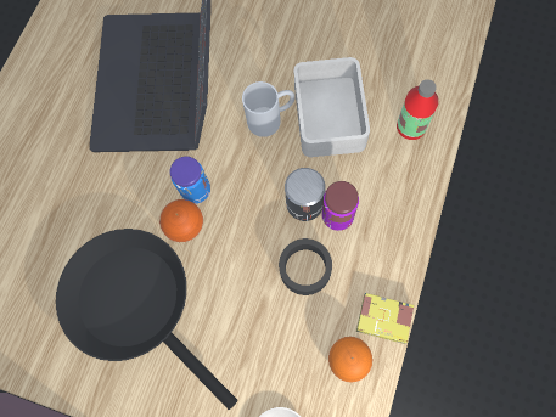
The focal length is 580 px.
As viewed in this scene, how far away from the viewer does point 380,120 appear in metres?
1.20

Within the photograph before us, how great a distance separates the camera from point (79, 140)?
121.4 centimetres

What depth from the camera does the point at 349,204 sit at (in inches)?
40.14

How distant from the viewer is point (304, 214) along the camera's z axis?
1094mm

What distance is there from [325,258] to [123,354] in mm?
400

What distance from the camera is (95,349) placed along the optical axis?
1063 millimetres

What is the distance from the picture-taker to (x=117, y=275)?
3.691 feet

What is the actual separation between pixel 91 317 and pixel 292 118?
554 mm

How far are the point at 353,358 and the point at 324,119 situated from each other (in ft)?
1.59

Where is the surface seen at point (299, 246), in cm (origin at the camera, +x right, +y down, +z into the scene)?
(4.1, 7.0, 109.1)

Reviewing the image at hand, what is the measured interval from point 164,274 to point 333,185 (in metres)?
0.37

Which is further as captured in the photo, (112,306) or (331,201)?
(112,306)

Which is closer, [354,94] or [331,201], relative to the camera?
[331,201]

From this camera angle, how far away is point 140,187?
1.18 m

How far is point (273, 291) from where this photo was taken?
110.8 cm

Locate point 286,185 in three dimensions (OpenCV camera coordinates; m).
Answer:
(0.016, -0.042, 1.051)

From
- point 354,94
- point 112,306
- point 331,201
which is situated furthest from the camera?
point 354,94
